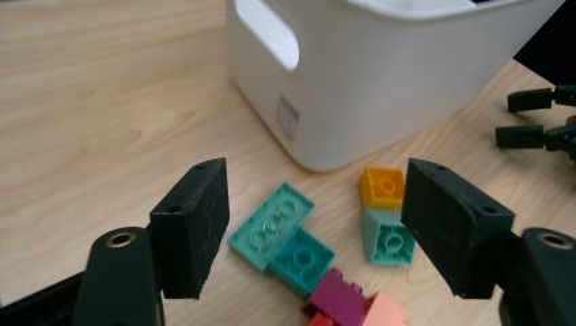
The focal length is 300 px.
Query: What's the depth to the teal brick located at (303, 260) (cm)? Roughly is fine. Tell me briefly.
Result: Estimated at 20 centimetres.
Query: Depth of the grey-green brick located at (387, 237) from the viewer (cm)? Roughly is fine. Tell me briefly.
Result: 21 centimetres from the camera.
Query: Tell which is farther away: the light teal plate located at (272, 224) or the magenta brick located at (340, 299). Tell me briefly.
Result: My answer is the light teal plate.
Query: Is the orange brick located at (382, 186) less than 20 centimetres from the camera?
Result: nope
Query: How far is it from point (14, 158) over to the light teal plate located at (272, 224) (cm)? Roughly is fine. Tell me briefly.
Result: Straight line: 20 centimetres.
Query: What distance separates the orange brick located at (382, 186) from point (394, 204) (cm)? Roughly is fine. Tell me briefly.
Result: Around 2 centimetres, point to point.
